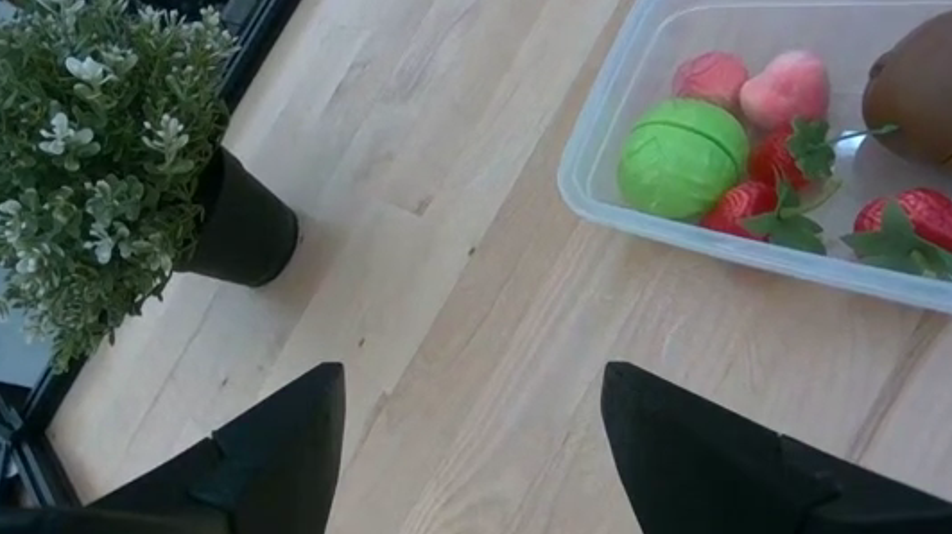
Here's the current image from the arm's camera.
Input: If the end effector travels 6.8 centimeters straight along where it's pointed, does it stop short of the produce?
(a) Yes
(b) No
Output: (a) Yes
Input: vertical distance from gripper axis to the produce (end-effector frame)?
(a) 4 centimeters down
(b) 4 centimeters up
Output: (b) 4 centimeters up
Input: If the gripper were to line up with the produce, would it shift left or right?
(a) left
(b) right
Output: (b) right
